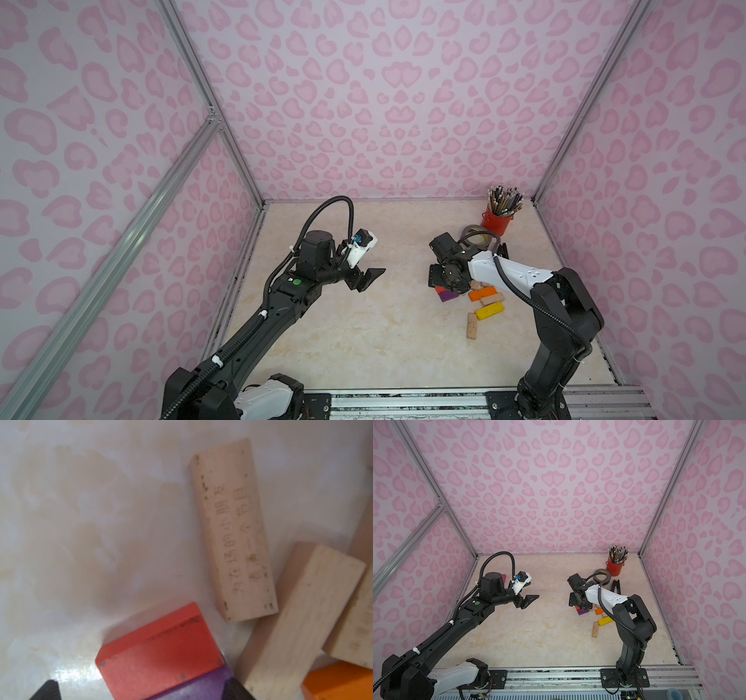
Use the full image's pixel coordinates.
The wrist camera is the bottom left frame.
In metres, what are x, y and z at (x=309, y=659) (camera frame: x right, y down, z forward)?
(0.057, 0.045, 0.122)

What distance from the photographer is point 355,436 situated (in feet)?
0.41

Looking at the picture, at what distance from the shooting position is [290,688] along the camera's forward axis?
0.405ft

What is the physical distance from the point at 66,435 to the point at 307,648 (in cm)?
15.5

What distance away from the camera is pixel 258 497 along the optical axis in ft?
0.36

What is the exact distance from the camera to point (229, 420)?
0.12 metres

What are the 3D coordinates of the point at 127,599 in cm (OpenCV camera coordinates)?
(-3.4, 2.1, 12.0)

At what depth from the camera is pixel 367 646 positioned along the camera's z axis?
0.411ft

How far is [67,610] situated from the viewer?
11.5 cm

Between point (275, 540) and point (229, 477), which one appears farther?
point (275, 540)

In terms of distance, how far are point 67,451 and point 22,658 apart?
115 millimetres

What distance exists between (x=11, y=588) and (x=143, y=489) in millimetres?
92

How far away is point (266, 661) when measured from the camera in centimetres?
11.9

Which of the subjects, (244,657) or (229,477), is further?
(244,657)

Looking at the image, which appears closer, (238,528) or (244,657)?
(238,528)

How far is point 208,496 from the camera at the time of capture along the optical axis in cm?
10.5

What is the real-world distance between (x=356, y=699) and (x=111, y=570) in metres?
0.14
